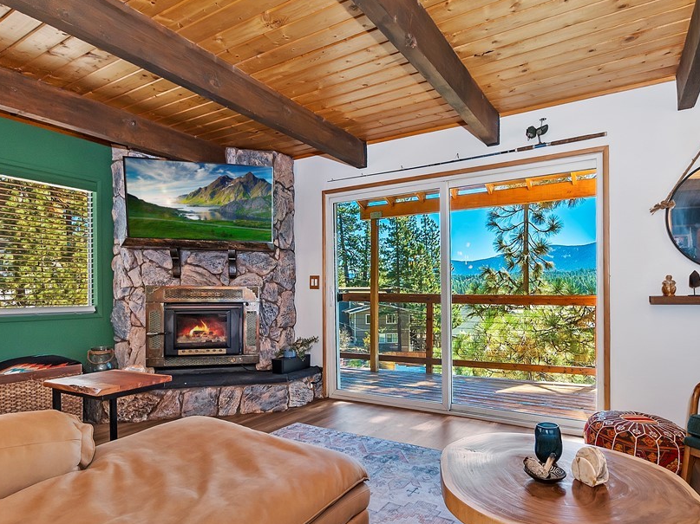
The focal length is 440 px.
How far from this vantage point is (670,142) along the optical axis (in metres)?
2.97

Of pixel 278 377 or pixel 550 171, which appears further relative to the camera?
pixel 278 377

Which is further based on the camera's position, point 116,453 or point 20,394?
point 20,394

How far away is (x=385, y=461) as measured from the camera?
281 cm

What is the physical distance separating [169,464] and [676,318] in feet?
10.6

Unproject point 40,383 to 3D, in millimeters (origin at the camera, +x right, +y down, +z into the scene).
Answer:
(-2308, 916, 3449)

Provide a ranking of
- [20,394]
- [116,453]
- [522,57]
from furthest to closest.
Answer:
[20,394] → [522,57] → [116,453]

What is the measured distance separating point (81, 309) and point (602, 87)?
15.4ft

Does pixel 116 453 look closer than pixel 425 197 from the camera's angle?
Yes

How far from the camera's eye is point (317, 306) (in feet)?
15.7

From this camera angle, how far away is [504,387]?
4172 millimetres

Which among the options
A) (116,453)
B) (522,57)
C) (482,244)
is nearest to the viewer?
(116,453)

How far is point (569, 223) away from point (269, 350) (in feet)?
10.7

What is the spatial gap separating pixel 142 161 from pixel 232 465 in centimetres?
327

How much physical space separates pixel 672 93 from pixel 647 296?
1.46 meters

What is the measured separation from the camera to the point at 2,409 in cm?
326

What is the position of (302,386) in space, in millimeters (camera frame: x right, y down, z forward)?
(-460, 1245, 4361)

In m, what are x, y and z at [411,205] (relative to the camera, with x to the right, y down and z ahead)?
(0.62, -0.56, 4.31)

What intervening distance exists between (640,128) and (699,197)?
646 millimetres

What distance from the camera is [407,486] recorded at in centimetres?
243

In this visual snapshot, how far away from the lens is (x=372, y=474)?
2.61 meters

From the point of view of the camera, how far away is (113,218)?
4262 millimetres

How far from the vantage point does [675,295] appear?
2.87 metres
